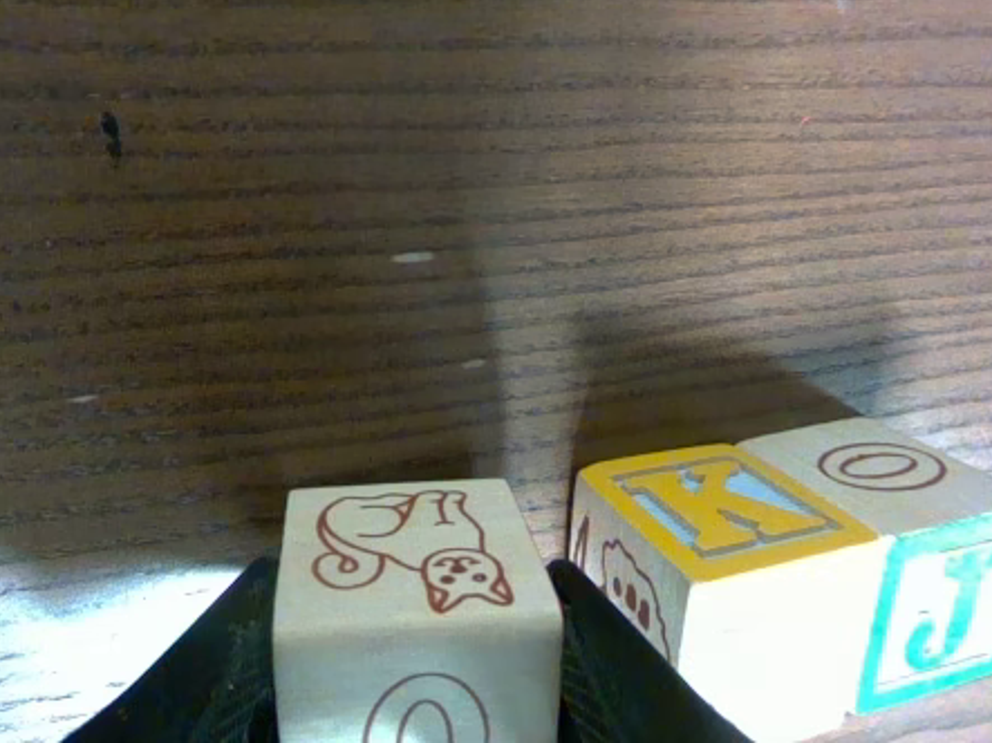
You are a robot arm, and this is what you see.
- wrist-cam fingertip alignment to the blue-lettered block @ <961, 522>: Right: 7cm and up: 1cm.
